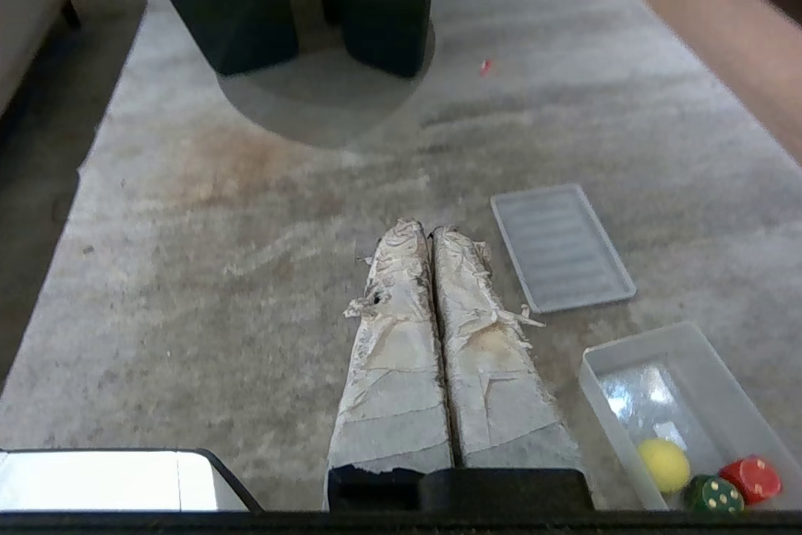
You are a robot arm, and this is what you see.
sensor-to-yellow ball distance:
0.604 m
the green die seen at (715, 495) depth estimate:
0.583 m
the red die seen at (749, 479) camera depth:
0.590 m
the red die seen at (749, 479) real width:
0.053 m
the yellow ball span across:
0.054 m
